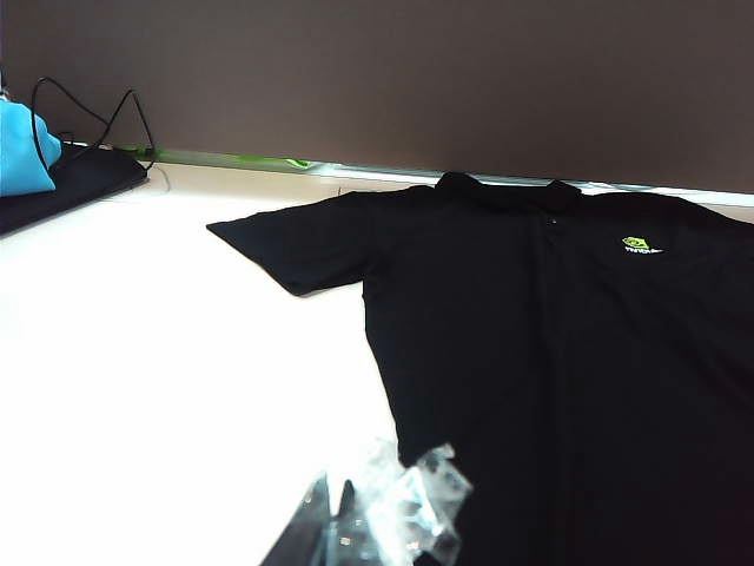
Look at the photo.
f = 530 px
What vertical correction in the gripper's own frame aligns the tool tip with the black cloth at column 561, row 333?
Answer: Shift 16.4 cm down.
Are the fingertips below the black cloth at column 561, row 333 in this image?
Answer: Yes.
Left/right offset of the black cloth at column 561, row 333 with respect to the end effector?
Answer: Should be 14.7 cm to the right.
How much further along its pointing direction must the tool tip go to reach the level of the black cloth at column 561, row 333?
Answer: Roughly 29.6 cm.
